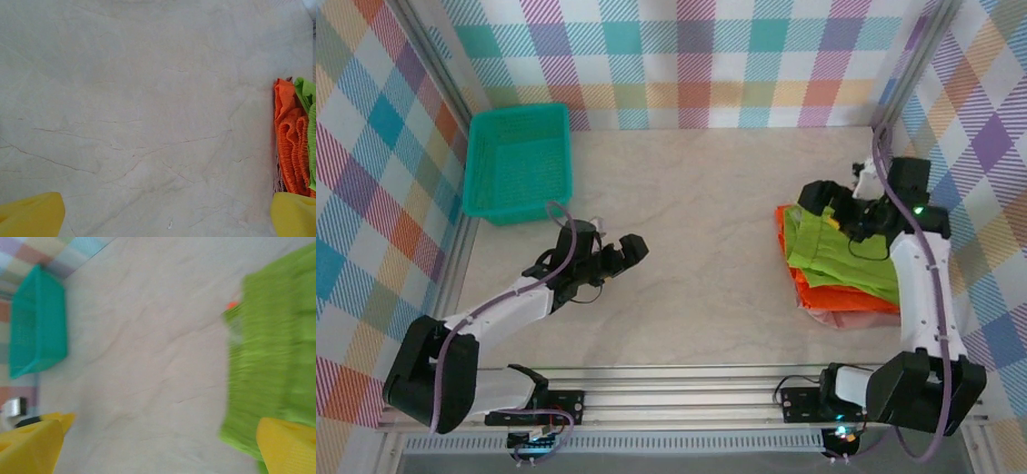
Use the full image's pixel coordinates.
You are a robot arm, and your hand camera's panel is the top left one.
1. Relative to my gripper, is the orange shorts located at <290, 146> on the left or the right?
Right.
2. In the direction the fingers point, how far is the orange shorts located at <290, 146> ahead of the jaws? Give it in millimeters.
264mm.
